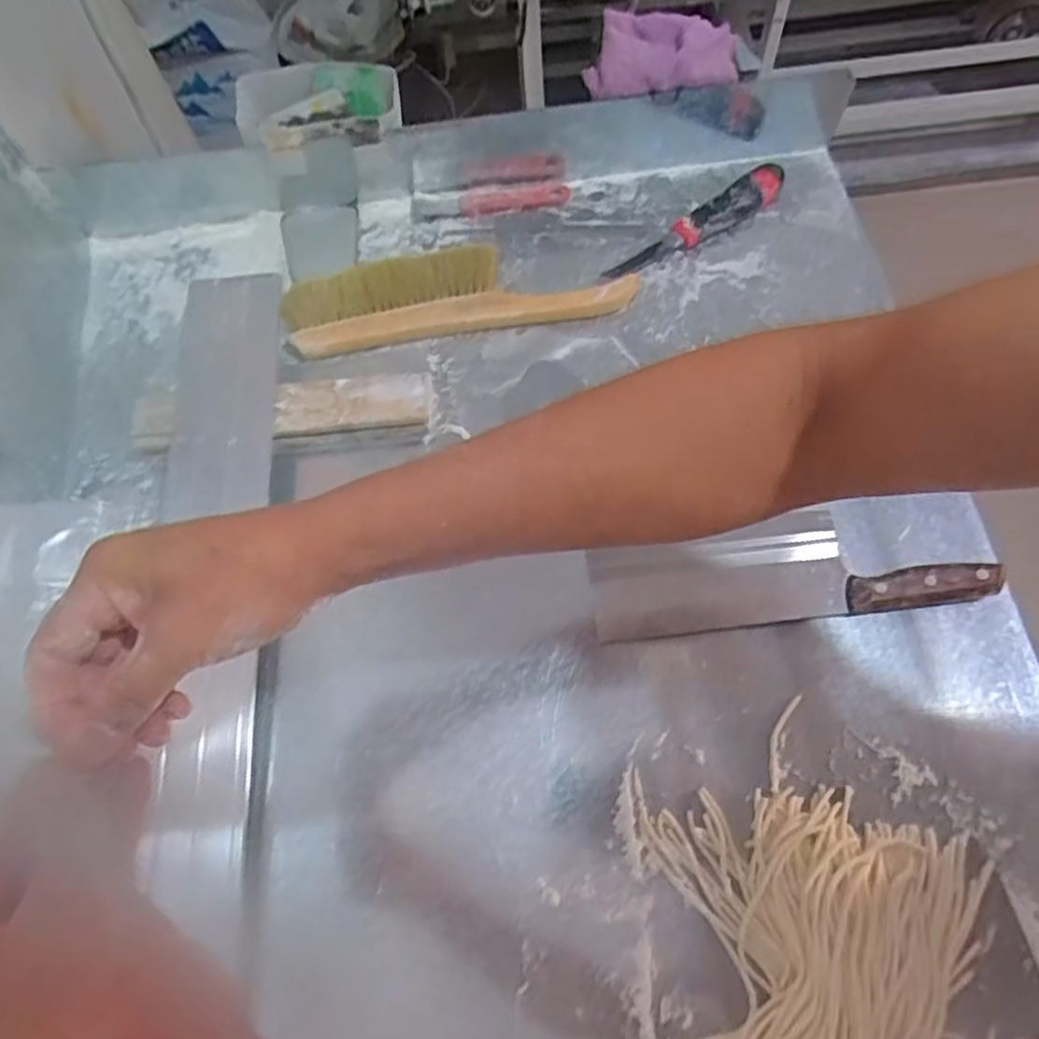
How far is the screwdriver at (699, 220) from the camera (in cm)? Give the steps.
Edges: (608, 279), (780, 165)
Real span across the view ≈ 21.0 cm
Apparent span = √((780 - 608)² + (279 - 165)²) = 206 px
Focal length ≈ 730 px
Depth = focal length × real span / apparent span = 730 × 21.0 / 206 = 74.4 cm
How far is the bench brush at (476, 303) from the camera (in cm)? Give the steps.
Edges: (289, 328), (639, 276)
Real span across the view ≈ 35.1 cm
Apparent span = √((639 - 289)² + (328 - 276)²) = 354 px
Depth = focal length × real span / apparent span = 730 × 35.1 / 354 = 72.4 cm
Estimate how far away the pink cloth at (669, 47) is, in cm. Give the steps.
Edges: (581, 74), (736, 64)
Real span across the view ≈ 14.9 cm
Apparent span = √((736 - 581)² + (74 - 64)²) = 155 px
Depth = focal length × real span / apparent span = 730 × 14.9 / 155 = 70.2 cm
